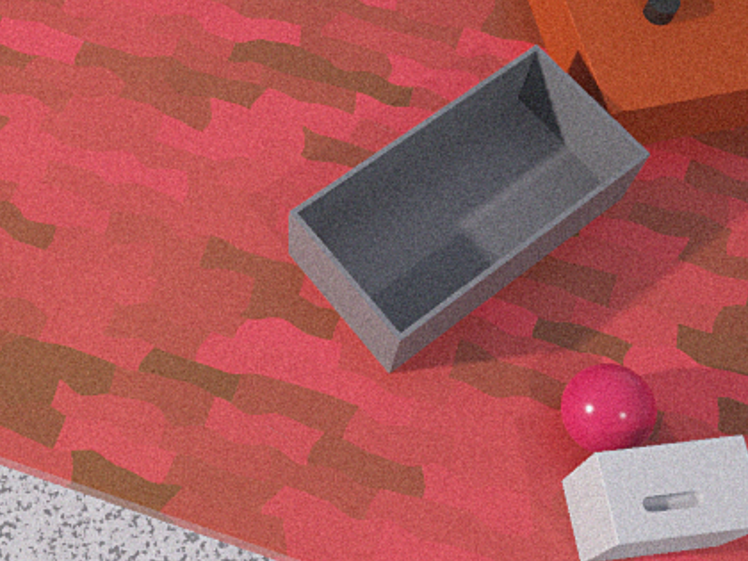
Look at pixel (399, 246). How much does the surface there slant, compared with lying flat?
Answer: 0 deg
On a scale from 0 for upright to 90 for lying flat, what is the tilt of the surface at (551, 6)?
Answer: 0 deg
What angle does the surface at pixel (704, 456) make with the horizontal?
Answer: 0 deg
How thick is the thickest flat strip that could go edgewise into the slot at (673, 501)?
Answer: 6 millimeters
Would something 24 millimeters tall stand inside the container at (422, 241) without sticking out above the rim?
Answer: yes
